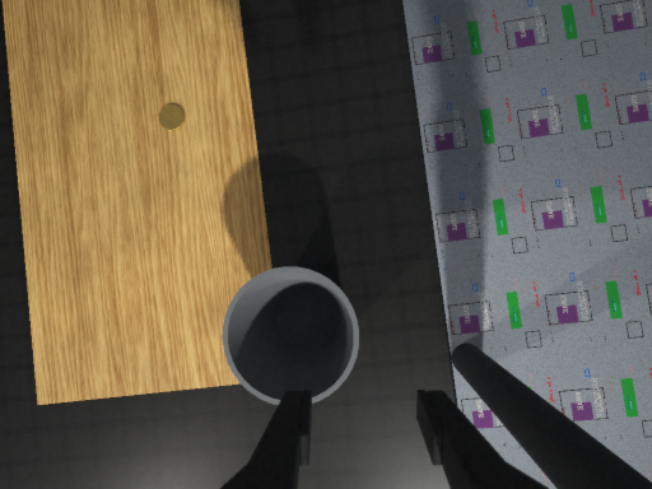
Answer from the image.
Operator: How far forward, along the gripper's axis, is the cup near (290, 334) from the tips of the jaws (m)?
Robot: 0.164 meters.
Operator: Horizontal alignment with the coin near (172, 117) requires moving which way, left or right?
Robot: left
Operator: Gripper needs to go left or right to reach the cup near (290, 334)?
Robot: Left for the cup near (290, 334).
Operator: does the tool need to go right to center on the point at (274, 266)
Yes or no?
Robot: no
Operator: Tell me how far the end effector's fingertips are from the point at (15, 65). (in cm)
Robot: 39.0 centimeters in a straight line.
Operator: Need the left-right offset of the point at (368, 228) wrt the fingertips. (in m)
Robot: 0.020 meters right or so.
